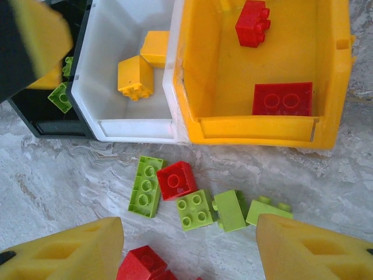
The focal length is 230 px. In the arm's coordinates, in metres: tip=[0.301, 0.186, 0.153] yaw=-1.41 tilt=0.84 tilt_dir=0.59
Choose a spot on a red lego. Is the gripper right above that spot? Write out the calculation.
Red lego: pixel (176, 180)
Where the gripper would land: (244, 218)
Offset right in the picture ≈ -0.067 m
Offset up in the picture ≈ 0.036 m
Picture right, in the arm's axes = (cos(yaw), sin(yaw)) = (cos(-1.41), sin(-1.41)) = (0.160, -0.987)
Picture up, in the arm's axes = (-sin(yaw), cos(yaw)) = (0.987, 0.160)
Move = offset right × picture right + offset up × picture up = -0.067 × (0.160, -0.987) + 0.036 × (0.987, 0.160) = (0.025, 0.072) m
Goal = tip + move = (0.301, 0.186) + (0.025, 0.072) = (0.326, 0.258) m
Length of the move = √(0.025² + 0.072²) = 0.076 m
Lined up (within 0.02 m)? 0.076 ≥ 0.02, so no
